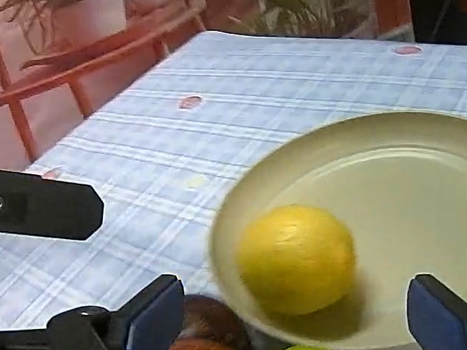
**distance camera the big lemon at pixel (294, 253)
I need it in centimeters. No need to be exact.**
It's 25 cm away.

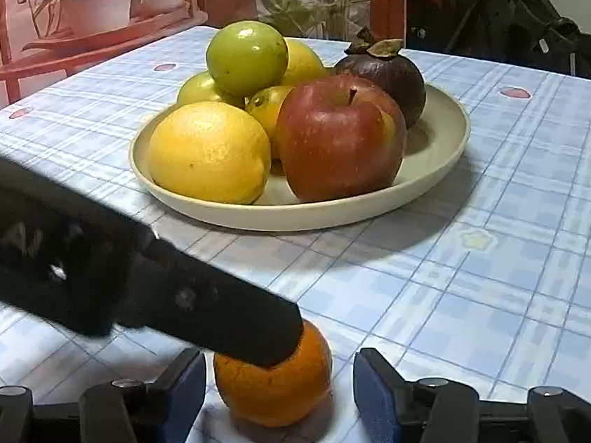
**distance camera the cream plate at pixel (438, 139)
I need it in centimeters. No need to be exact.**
It's 30 cm away.

